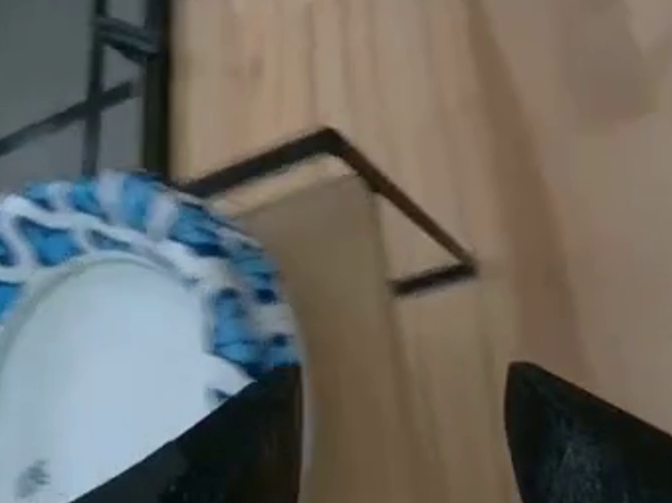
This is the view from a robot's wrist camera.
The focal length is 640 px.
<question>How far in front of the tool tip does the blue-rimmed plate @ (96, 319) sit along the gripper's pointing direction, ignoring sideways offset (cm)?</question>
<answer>13.8</answer>
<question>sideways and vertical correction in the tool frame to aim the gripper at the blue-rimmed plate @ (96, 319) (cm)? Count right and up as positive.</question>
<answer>-11.4, -4.4</answer>
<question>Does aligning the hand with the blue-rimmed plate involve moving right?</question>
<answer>No</answer>
